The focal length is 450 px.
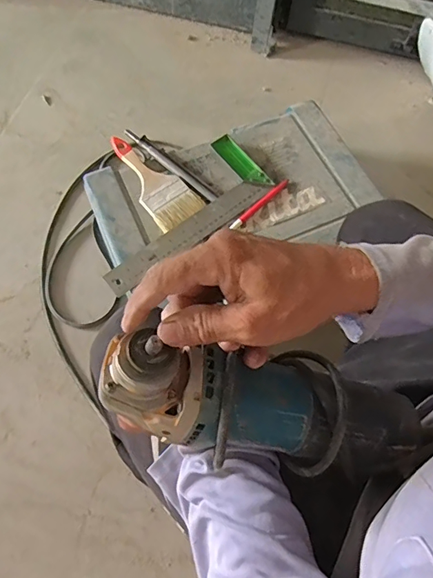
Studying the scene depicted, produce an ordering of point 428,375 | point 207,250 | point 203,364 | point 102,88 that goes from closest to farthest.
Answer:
point 207,250
point 203,364
point 428,375
point 102,88

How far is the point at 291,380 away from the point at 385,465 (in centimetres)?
10.0

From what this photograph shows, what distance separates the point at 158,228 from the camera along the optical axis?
68.1cm

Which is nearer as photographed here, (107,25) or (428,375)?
(428,375)

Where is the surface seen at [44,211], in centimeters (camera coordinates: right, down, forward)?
(-31.3, -14.1, 81.7)

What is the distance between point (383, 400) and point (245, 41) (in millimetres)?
898

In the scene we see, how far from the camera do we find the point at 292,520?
13.46 inches

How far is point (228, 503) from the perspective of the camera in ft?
1.13

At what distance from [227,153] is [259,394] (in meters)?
0.51

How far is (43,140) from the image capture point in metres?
0.87

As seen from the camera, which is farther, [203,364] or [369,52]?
[369,52]

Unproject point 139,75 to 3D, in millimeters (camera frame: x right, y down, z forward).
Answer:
(-163, -452, 950)

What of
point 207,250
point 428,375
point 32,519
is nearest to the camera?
point 207,250

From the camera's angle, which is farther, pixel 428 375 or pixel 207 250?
pixel 428 375

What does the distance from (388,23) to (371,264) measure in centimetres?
87.0

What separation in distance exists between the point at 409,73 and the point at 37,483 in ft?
3.47

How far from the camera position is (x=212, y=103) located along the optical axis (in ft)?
3.10

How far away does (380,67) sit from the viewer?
3.225 ft

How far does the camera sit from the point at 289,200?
0.71 meters

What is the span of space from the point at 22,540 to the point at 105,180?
530 mm

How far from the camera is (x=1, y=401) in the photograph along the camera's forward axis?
2.244ft

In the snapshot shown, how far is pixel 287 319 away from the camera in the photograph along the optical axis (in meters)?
0.26

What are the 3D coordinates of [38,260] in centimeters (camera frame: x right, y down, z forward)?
(-30.8, -4.9, 77.5)
